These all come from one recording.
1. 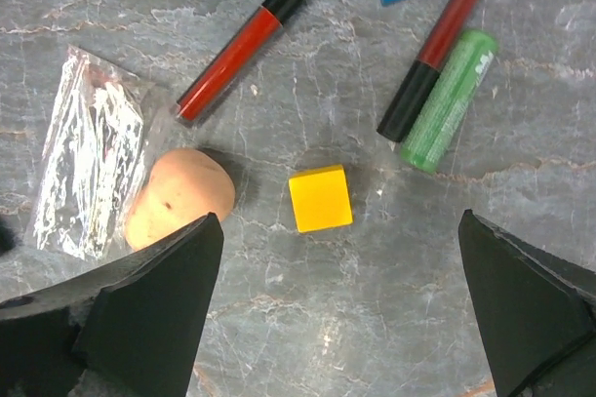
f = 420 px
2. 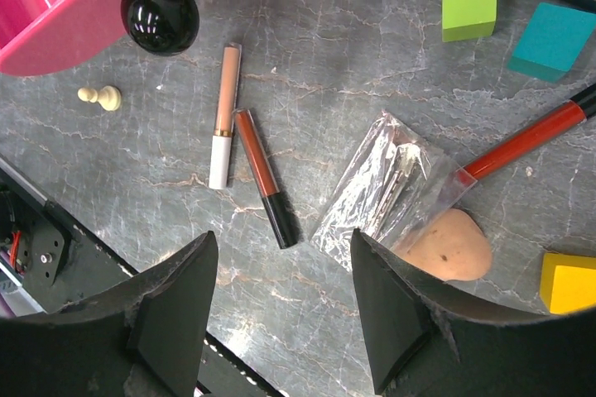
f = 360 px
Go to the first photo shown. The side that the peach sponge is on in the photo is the left.
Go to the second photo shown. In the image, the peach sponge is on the right.
